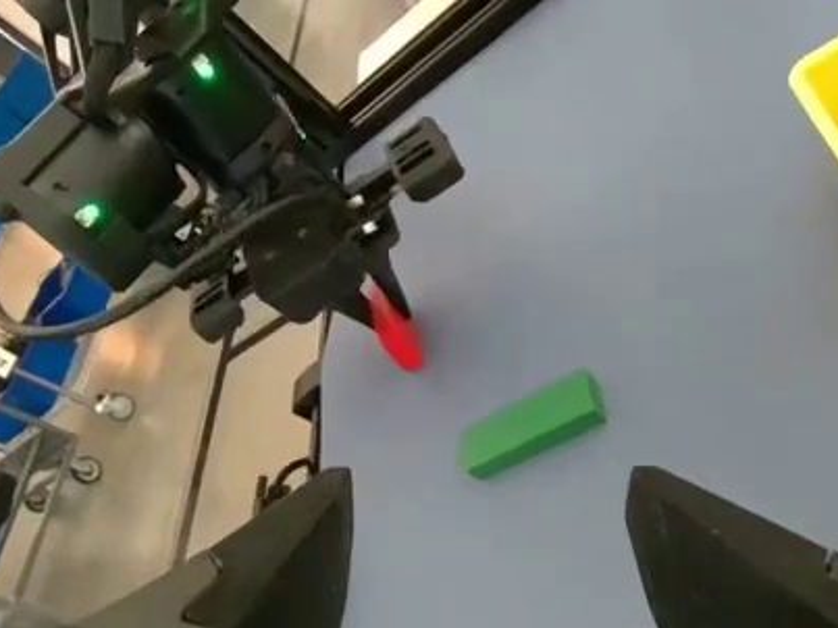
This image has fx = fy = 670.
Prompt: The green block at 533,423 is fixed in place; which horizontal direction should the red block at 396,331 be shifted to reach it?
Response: Right

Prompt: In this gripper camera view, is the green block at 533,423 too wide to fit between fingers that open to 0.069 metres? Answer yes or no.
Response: No

